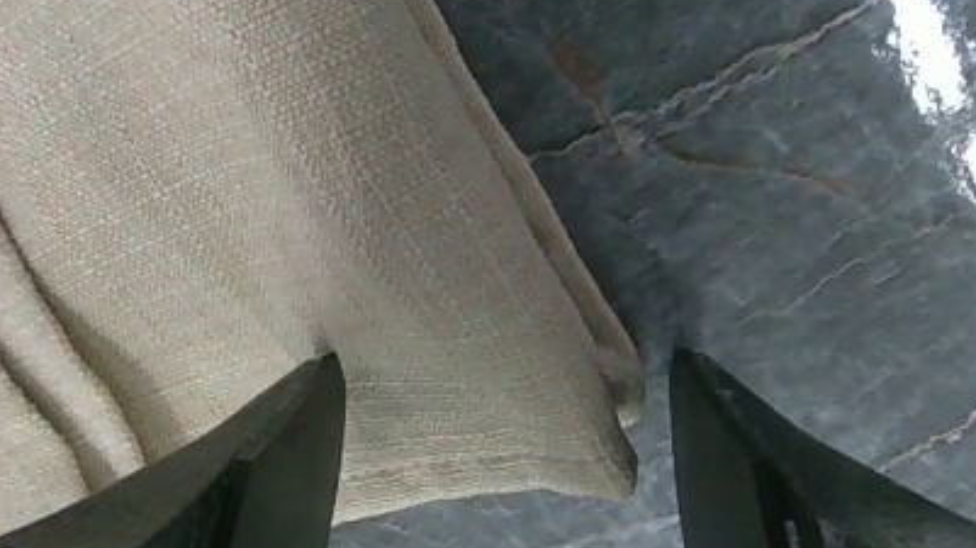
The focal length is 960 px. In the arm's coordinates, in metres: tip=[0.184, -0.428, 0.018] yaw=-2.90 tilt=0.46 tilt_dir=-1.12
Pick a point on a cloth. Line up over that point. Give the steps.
Cloth: pixel (115, 130)
Spot straight below the gripper: (504, 381)
Offset right in the picture ≈ -0.056 m
Offset up in the picture ≈ 0.040 m
Picture right, in the arm's axes = (cos(yaw), sin(yaw)) = (cos(-2.90), sin(-2.90)) = (-0.971, -0.239)
Picture up, in the arm's axes = (-sin(yaw), cos(yaw)) = (0.239, -0.971)
Move = offset right × picture right + offset up × picture up = -0.056 × (-0.971, -0.239) + 0.040 × (0.239, -0.971) = (0.064, -0.025) m
Target = tip + move = (0.184, -0.428) + (0.064, -0.025) = (0.248, -0.453) m
Length of the move = √(0.064² + (-0.025)²) = 0.069 m
Lined up to begin with (within 0.02 m)? 0.069 ≥ 0.02, so no
